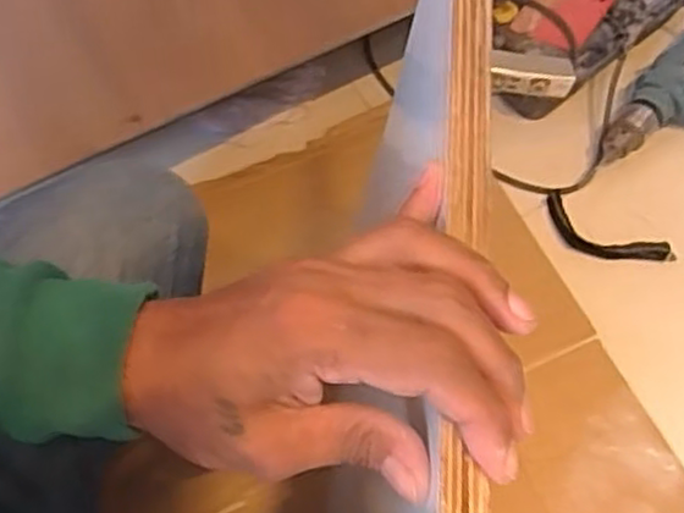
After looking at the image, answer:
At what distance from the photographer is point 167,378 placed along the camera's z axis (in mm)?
291

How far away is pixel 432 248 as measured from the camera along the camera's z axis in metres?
0.298

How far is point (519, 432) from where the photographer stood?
283 mm

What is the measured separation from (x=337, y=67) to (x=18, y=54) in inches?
15.46

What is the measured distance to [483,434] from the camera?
0.271 m

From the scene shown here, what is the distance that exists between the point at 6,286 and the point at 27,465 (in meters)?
0.189

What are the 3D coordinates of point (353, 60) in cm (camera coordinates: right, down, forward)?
(1.0, -22.9, 97.4)

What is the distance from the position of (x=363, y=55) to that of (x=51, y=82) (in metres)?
0.407

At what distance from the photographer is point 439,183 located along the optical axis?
12.93 inches

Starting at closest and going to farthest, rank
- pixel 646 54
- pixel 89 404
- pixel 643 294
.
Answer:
pixel 89 404 < pixel 643 294 < pixel 646 54

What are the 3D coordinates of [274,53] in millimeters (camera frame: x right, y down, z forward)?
(-66, -189, 764)

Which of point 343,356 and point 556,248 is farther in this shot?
point 556,248

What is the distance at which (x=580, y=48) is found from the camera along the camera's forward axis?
988mm

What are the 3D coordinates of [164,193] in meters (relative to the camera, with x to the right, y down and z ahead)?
(-0.134, -0.047, 0.595)

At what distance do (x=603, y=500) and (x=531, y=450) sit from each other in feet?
0.256

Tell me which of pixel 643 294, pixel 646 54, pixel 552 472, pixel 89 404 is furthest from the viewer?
pixel 646 54

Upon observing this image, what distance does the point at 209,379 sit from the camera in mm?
284

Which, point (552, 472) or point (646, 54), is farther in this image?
point (646, 54)

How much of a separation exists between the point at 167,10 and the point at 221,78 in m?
0.082

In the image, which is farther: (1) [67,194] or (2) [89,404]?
(1) [67,194]

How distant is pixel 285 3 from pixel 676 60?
1.485 ft

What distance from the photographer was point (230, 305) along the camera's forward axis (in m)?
0.294

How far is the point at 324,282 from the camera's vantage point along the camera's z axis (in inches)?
11.27
